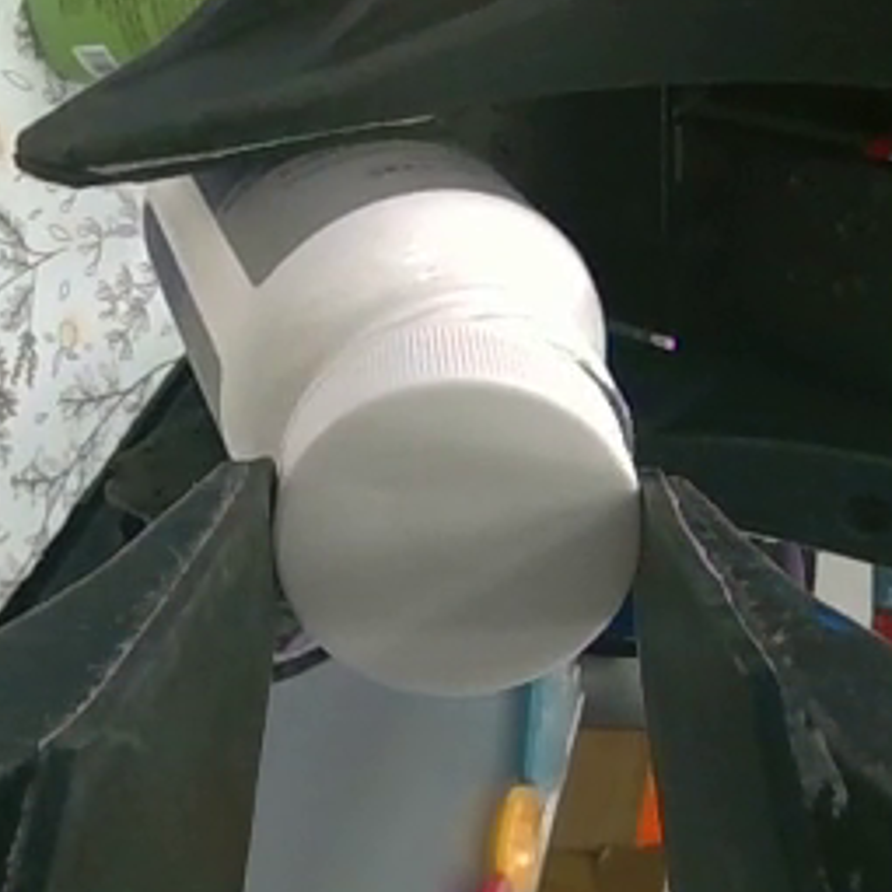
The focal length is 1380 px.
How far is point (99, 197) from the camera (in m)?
0.434
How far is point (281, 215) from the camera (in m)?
0.169
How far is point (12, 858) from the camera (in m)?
0.066
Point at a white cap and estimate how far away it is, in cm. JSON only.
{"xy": [452, 459], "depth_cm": 13.8}
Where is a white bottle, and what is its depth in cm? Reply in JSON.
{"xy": [393, 330], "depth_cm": 14.5}
